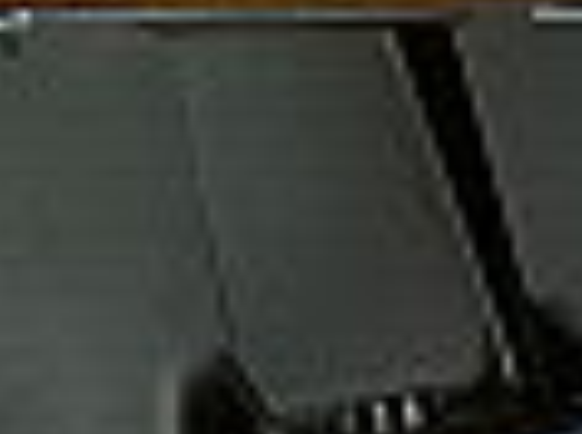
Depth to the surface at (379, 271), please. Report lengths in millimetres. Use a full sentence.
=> The surface at (379, 271) lies at roughly 545 millimetres from the camera.
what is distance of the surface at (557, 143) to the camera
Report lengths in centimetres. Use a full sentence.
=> Looking through the camera, the surface at (557, 143) is about 59.7 centimetres away.
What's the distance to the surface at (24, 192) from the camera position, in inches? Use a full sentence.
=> The depth of the surface at (24, 192) is 17.6 inches.
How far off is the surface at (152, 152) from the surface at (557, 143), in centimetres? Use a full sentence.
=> As the crow flies, the surface at (557, 143) to the surface at (152, 152) is 27.1 centimetres.
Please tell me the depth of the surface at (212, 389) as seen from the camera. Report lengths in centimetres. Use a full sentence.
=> The surface at (212, 389) sits 45.3 centimetres from the camera.
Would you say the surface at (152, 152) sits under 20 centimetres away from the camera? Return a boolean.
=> False
